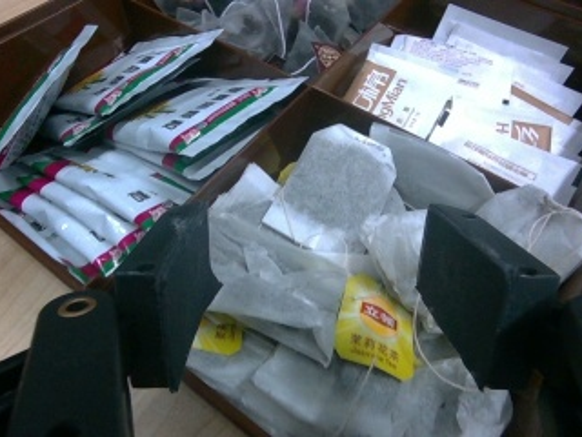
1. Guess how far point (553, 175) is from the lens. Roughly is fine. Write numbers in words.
eighteen centimetres
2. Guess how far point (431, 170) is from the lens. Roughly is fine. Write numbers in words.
sixteen centimetres
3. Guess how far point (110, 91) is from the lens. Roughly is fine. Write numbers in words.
sixteen centimetres
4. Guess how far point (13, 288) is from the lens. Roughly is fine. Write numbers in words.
seventeen centimetres
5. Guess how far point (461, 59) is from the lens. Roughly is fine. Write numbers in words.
twenty-two centimetres
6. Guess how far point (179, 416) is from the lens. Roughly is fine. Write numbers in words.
fifteen centimetres
